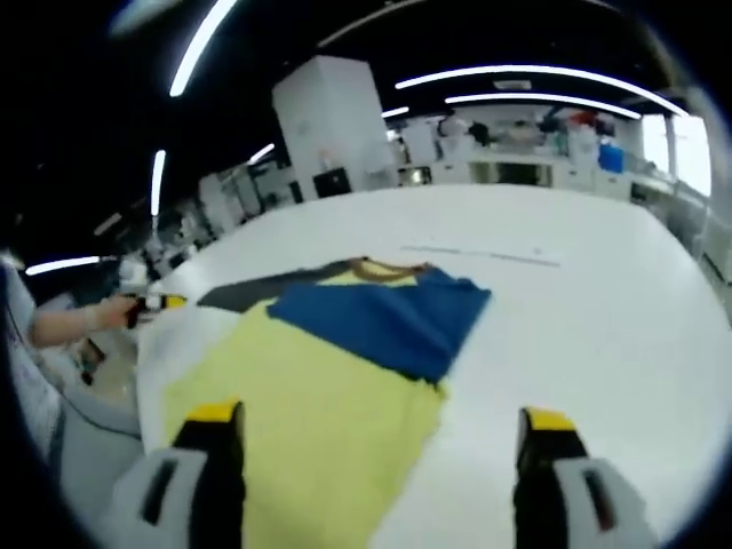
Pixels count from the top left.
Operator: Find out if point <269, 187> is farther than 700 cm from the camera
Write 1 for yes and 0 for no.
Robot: 0
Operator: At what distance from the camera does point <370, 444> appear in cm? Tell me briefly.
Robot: Point <370, 444> has a depth from the camera of 16.2 cm.
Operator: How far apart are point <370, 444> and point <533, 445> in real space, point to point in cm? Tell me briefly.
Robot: As the crow flies, point <370, 444> to point <533, 445> is 13.2 cm.
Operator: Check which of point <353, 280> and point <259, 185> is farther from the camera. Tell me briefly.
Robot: In this photo, of point <353, 280> and point <259, 185>, the more distant one is point <259, 185>.
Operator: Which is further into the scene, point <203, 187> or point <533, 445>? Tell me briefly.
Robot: Looking at point <203, 187> and point <533, 445>, the one further back is point <203, 187>.
